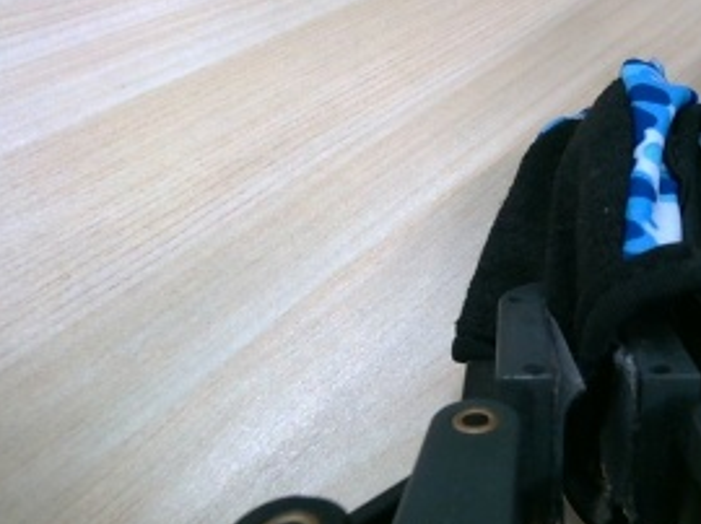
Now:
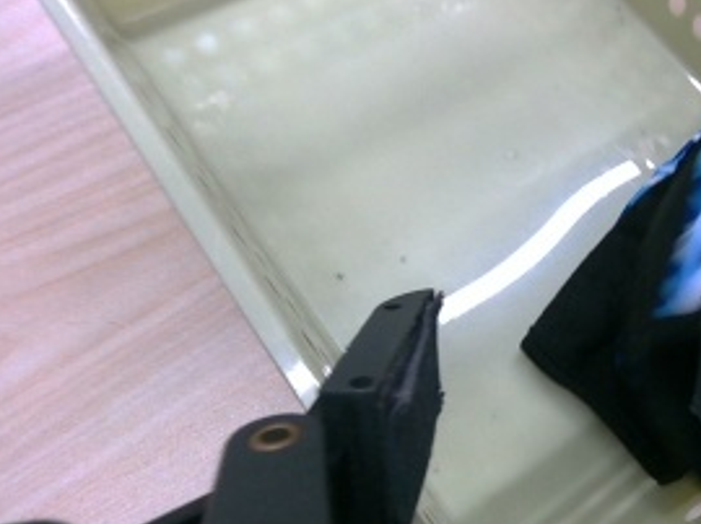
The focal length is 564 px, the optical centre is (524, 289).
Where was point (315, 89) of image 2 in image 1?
out of view
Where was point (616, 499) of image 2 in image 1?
out of view
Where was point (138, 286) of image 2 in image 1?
out of view
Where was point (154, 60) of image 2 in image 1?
out of view
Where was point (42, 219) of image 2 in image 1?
out of view
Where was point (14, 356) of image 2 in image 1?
out of view
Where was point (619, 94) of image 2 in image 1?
out of view
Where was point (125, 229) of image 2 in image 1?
out of view
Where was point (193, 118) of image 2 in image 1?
out of view
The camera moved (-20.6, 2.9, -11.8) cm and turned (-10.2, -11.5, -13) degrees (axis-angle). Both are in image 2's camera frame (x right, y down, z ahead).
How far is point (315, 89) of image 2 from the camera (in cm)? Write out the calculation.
Match in image 1: out of view, so can't triangulate
Estimated depth: about 21.6 cm
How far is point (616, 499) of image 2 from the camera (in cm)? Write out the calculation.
Match in image 1: out of view, so can't triangulate
Estimated depth: about 17.9 cm
